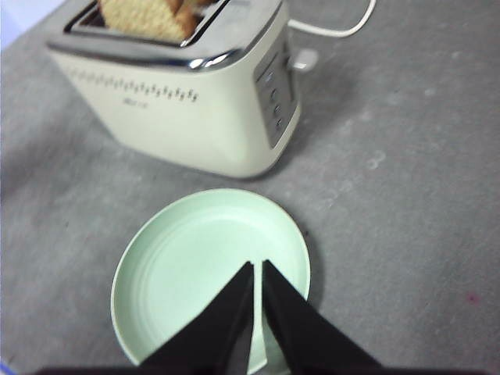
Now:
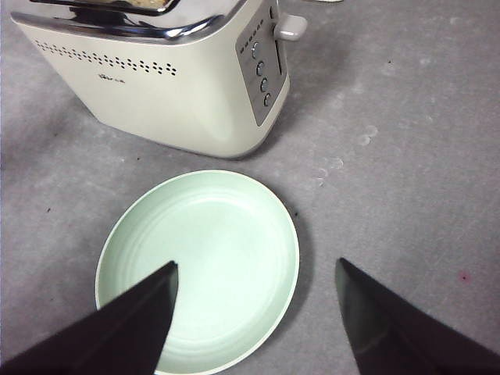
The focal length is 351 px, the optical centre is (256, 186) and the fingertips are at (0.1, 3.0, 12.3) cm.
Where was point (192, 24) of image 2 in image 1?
[213, 56]
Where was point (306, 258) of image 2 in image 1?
[317, 276]
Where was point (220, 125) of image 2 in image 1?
[235, 148]
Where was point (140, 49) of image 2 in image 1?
[164, 77]
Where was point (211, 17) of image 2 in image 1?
[231, 50]
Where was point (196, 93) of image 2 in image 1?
[214, 118]
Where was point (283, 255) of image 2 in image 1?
[294, 272]
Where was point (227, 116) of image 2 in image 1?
[242, 139]
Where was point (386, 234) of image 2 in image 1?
[395, 255]
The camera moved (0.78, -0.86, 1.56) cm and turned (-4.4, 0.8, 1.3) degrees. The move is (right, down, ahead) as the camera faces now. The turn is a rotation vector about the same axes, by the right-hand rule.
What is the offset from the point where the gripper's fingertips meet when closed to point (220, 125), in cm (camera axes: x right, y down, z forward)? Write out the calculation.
In image 1: (235, 148)
Lens distortion: small, but the shift is too small to rely on once the turn is undone
Estimated depth ≈ 35.3 cm
Right of the camera = (x − centre x) × depth ÷ focal length = (220 − 256) × 35.3 ÷ 351 = -3.6 cm
Down from the camera = (y − centre y) × depth ÷ focal length = (125 − 186) × 35.3 ÷ 351 = -6.1 cm
Offset = (right, down, depth) − fingertips = (-3.6, -6.1, 35.3) − (0.1, 3.0, 12.3) = (-3.7, -9.1, 23.0) cm
Would closing now pinch that exact spot? no
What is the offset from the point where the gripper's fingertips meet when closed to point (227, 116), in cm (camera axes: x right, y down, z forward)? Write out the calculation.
In image 1: (242, 139)
Lens distortion: small
Corrected for the turn = (242, 139) rotated by (4.4, -0.8, -1.3) degrees = (235, 112)
Disparity in x = 235 − 227 = 8 px, too small to triangulate
Estimated depth ≈ 34.3 cm
Right of the camera = (x − centre x) × depth ÷ focal length = (227 − 256) × 34.3 ÷ 351 = -2.8 cm
Down from the camera = (y − centre y) × depth ÷ focal length = (116 − 186) × 34.3 ÷ 351 = -6.8 cm
Offset = (right, down, depth) − fingertips = (-2.8, -6.8, 34.3) − (0.1, 3.0, 12.3) = (-2.9, -9.8, 22.0) cm
Would closing now pinch that exact spot? no
